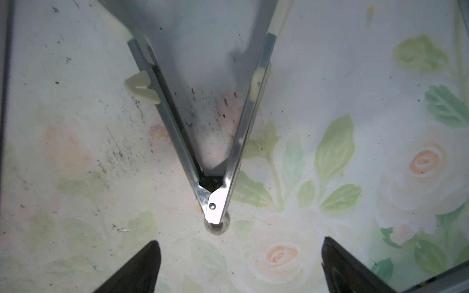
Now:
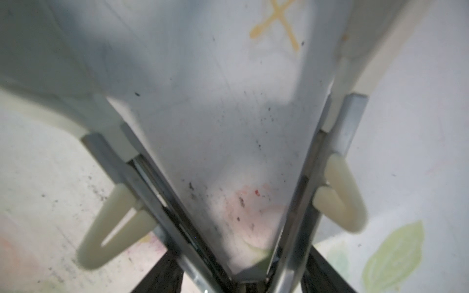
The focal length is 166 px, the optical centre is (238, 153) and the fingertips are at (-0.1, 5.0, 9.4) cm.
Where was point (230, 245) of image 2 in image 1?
[219, 137]
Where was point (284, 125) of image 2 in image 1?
[249, 45]
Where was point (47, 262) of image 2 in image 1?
[97, 155]
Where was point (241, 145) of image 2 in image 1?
[223, 60]
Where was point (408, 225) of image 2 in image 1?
[340, 118]
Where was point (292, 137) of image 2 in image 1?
[254, 53]
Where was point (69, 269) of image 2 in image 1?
[110, 160]
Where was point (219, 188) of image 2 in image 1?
[211, 92]
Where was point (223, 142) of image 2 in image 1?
[212, 59]
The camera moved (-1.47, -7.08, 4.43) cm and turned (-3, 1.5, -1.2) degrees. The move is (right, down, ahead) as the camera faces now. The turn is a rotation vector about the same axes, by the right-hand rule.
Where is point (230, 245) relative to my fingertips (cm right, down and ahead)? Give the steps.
Match in image 1: (219, 137)
Lens distortion: small
Corrected for the turn = (219, 137) rotated by (3, -1.5, 1.2) degrees = (215, 128)
Disparity in y = 128 − 245 = -117 px
Pixels from centre = 128 − 153 = -25 px
Depth = (focal length × move down − pixels from centre × move ahead) / disparity = (166 × (-7.08) − (-25) × 4.43) / (-117) = (-1175.28 − (-110.75)) / (-117) = -1064.53 / (-117) = 9.1 cm
Right of the camera ≈ -0.4 cm
Down from the camera ≈ 4.7 cm
From the fingertips = (right, down, depth) − fingertips = (-0.4, 4.7, 9.1) − (-0.1, 5.0, 9.4) = (-0.3, -0.3, -0.3) cm
Between the fingers? yes
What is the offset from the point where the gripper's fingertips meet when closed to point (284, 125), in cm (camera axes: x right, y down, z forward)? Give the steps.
Match in image 1: (249, 45)
Lens distortion: small, but non-square pixels can throw off triangulation
Estimated depth ≈ 7.7 cm
Right of the camera = (x − centre x) × depth / focal length = (284 − 238) × 7.7 / 166 = 2.1 cm
Down from the camera = (y − centre y) × depth / focal length = (125 − 153) × 7.7 / 166 = -1.3 cm
From the fingertips = (right, down, depth) − fingertips = (2.1, -1.3, 7.7) − (-0.1, 5.0, 9.4) = (2.2, -6.3, -1.7) cm
Between the fingers? no
